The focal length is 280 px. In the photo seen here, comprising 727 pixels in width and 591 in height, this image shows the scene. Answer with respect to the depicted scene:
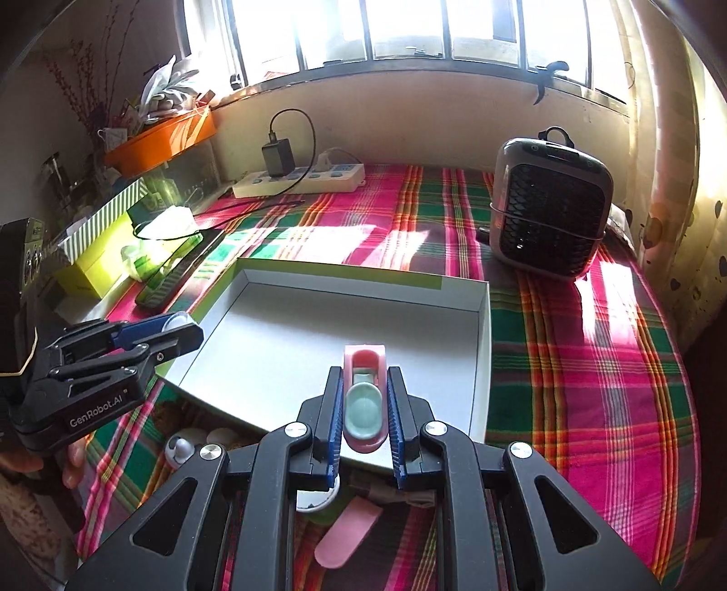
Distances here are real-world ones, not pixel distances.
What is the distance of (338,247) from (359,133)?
1.007 feet

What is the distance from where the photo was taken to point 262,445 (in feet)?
0.230

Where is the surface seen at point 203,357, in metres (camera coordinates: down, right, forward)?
(0.048, -0.144, 0.224)

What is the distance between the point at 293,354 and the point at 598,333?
0.278 meters

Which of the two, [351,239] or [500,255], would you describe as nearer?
[500,255]

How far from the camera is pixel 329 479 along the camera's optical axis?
65 mm

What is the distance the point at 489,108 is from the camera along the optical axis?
14.27 inches

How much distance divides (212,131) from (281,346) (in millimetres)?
548

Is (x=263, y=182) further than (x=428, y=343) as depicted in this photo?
Yes

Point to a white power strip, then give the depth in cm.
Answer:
(326, 183), 41.9 cm

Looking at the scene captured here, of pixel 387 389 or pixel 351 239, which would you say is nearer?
pixel 387 389

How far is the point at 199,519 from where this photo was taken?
4.0 centimetres

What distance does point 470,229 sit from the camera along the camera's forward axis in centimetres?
31.8

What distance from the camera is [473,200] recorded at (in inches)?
14.68

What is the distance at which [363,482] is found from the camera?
0.445 ft

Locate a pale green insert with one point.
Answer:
(363, 400)

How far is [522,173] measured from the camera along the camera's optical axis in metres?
0.189

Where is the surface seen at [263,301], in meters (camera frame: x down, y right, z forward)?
(-0.004, -0.097, 0.265)

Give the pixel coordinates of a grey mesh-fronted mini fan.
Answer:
(551,218)

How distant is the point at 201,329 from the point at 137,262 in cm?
27.9
